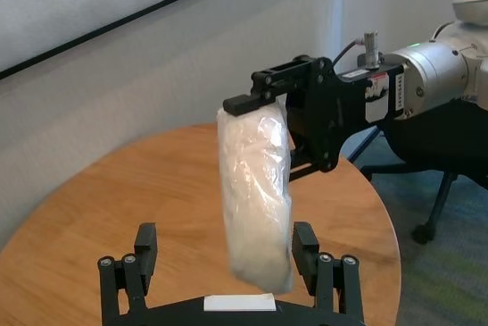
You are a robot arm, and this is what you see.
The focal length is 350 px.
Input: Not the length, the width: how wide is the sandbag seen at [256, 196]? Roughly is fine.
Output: Somewhere near 4 cm.
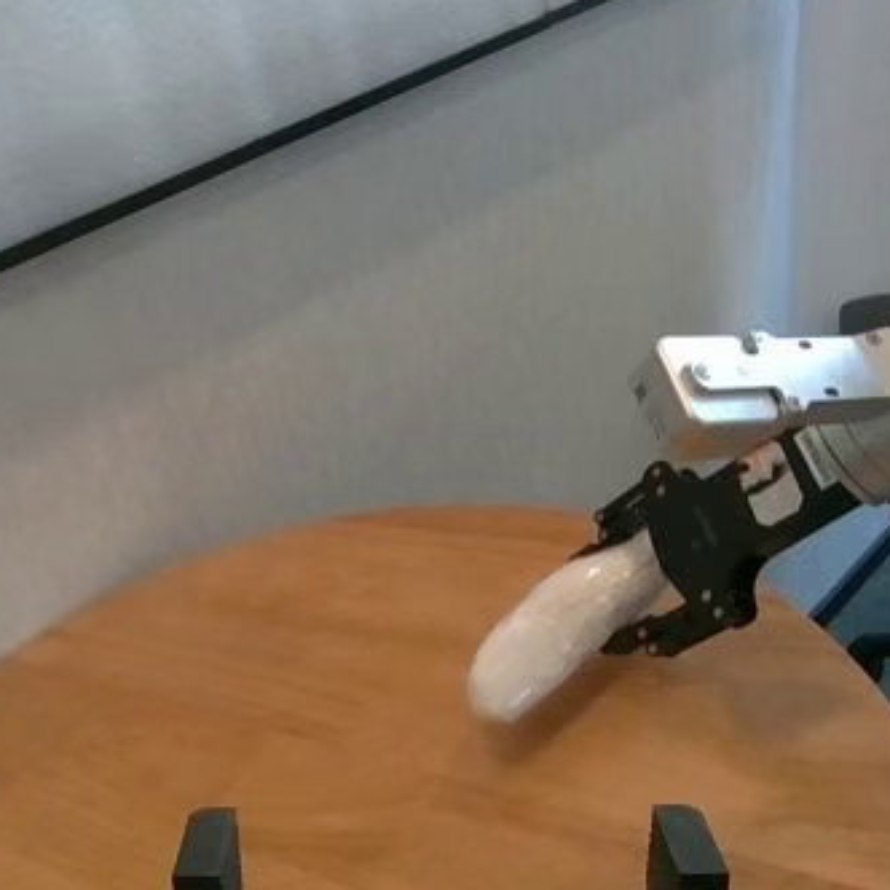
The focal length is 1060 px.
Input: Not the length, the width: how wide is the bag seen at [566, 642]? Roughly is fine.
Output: Somewhere near 4 cm.
